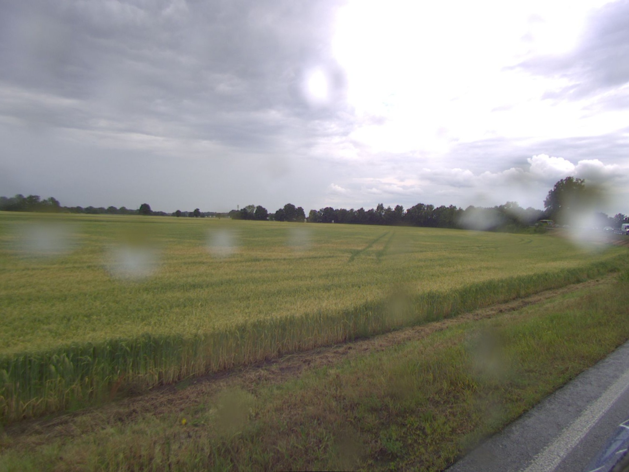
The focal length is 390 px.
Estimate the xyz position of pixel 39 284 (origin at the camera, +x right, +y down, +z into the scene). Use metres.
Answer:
(-7.57, 1.29, 10.87)

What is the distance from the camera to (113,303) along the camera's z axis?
8618mm

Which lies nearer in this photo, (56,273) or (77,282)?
(77,282)

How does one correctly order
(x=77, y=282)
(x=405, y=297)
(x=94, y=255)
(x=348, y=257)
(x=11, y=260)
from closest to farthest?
(x=405, y=297)
(x=77, y=282)
(x=11, y=260)
(x=94, y=255)
(x=348, y=257)

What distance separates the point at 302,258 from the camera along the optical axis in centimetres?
2180

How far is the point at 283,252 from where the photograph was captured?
1048 inches

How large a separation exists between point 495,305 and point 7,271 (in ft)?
52.7

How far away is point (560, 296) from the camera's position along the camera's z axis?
40.4 ft

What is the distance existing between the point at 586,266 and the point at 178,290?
63.3ft

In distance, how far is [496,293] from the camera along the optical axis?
12406 mm

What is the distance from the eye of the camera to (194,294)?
9498 millimetres

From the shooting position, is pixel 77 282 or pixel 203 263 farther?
pixel 203 263

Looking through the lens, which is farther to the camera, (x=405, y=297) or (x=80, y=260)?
(x=80, y=260)

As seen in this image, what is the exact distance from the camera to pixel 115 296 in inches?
375

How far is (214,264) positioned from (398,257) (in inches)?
489

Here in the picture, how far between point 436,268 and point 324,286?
333 inches

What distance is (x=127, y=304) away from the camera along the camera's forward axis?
852cm

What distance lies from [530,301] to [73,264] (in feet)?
55.4

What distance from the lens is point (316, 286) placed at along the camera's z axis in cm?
1139

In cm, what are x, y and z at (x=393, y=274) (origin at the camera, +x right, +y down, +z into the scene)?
(308, 146, 1523)

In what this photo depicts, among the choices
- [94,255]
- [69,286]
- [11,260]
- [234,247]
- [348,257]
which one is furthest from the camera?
[234,247]

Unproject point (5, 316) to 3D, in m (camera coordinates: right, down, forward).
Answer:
(-5.71, 1.44, 7.30)

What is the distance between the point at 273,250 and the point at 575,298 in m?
20.7
